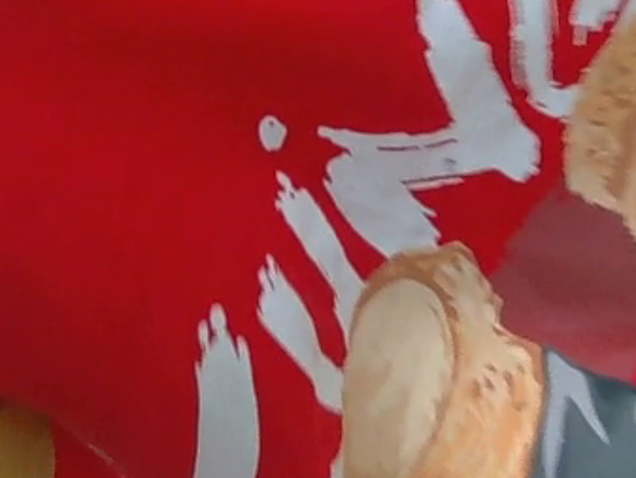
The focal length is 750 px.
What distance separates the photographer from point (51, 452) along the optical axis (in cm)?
10.0

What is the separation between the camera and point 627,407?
0.560 feet

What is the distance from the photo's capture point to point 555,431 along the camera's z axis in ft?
0.571

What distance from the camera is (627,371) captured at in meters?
0.168

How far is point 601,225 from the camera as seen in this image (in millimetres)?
163

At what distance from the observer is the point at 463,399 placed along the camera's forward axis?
0.167m

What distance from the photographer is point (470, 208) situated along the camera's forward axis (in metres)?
0.157
